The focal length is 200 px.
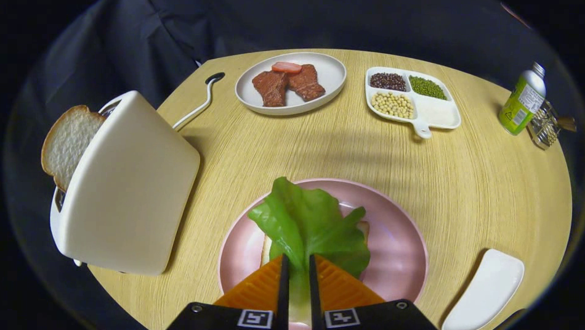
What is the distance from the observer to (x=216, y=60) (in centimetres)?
57.2

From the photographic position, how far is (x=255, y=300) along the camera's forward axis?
78mm

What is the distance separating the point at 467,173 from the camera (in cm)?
19.7

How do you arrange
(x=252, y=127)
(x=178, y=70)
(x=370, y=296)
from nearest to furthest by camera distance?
(x=370, y=296) → (x=252, y=127) → (x=178, y=70)

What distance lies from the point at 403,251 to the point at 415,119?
19.9 cm

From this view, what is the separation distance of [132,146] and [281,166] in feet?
0.62

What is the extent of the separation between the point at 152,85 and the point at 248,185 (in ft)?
2.72

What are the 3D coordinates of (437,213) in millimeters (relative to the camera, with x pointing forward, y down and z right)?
(185, 62, 169)

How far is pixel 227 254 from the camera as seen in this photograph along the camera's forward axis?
0.18 m

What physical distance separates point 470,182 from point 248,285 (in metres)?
0.28

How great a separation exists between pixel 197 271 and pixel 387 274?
22.4cm

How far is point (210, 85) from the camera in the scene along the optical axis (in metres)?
0.44

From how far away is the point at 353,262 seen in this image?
0.476 feet

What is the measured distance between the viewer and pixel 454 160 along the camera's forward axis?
0.21m

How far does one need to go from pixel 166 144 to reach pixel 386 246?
27.6cm

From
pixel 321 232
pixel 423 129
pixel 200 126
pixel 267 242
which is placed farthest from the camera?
pixel 200 126

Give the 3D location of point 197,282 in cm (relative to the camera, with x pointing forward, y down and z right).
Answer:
(19.4, 16.8, -12.3)

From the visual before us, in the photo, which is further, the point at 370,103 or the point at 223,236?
the point at 370,103

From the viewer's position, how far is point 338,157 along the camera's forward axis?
0.842 feet

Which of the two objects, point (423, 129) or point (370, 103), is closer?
point (423, 129)

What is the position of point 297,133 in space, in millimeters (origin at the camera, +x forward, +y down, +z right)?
(294, -53, 8)

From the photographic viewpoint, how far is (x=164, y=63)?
0.65 meters

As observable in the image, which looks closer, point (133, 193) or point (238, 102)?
point (133, 193)
